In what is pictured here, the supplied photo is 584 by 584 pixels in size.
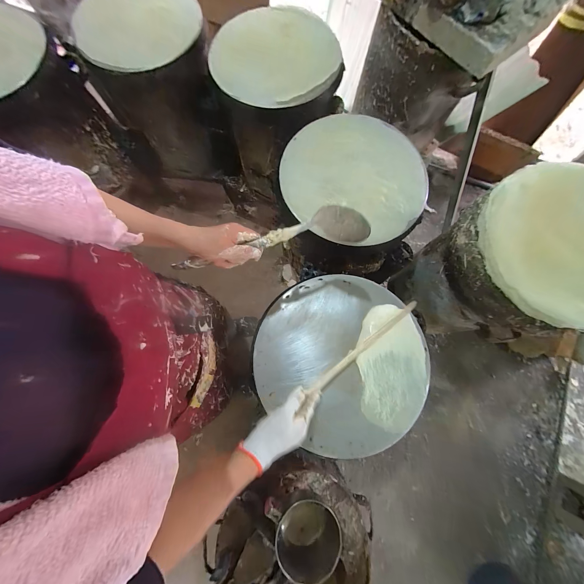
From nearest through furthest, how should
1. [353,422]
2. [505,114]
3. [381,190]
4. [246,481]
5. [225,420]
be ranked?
[246,481]
[353,422]
[381,190]
[225,420]
[505,114]

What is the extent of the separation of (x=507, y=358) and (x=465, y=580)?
3.560 ft

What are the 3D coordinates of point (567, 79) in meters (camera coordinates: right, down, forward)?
(1.195, -0.924, 1.089)

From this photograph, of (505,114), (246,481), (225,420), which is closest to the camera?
(246,481)

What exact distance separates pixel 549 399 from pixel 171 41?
2.282 meters

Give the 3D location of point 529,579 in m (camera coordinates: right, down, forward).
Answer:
(1.125, 1.359, 1.185)

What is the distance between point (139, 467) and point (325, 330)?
1.392 feet

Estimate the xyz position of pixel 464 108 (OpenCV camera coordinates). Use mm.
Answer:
(799, -849, 1160)

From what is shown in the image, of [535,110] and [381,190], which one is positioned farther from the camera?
[535,110]

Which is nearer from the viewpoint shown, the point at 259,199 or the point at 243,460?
the point at 243,460

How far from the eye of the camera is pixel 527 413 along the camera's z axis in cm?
132.3

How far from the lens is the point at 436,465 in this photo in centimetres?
126.5

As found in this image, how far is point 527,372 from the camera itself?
136.4 cm

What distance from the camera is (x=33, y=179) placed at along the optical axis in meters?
0.160

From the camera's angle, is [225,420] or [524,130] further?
[524,130]

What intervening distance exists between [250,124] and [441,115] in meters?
0.664

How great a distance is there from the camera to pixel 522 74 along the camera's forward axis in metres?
0.844

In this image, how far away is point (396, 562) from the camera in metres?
1.229

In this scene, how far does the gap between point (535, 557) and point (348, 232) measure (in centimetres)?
191.1

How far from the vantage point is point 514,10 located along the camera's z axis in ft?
2.042

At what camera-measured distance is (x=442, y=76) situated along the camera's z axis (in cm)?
71.0

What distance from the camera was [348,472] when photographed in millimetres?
1258

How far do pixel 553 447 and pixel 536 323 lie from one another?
4.301 ft
